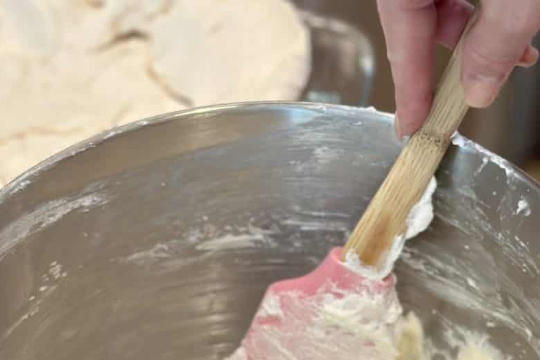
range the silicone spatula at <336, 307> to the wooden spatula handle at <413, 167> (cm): 6.8
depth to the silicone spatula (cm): 49.7
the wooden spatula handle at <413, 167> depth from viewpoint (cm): 45.1
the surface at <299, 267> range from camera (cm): 53.3
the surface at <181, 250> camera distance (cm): 51.6
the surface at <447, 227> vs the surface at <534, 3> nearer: surface at <534, 3>
